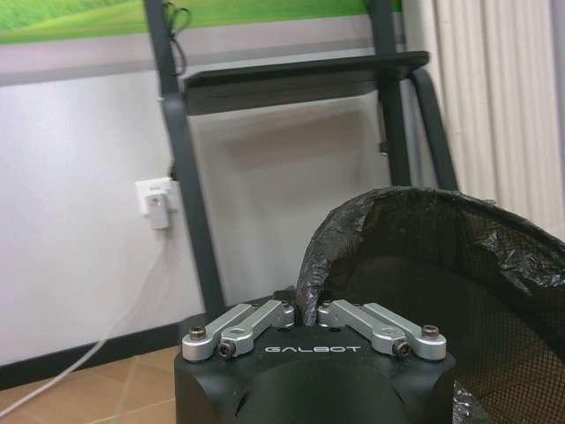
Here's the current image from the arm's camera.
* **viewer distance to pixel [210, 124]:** 0.864m
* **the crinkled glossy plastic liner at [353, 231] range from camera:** 0.232m
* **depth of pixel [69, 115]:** 0.792m
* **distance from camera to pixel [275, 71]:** 0.592m
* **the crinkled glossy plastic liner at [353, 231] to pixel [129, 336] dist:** 0.828m
